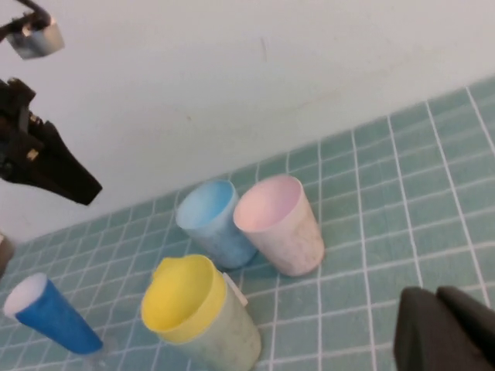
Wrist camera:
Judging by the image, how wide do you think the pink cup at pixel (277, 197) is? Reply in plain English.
I'd estimate 6.5 centimeters.
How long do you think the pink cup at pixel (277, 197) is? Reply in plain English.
Maybe 10.3 centimeters.
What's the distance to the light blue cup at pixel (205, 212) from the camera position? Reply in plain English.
Roughly 52.8 centimeters.
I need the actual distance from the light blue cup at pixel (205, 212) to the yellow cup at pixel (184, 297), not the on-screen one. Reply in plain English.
Close to 12.2 centimeters.
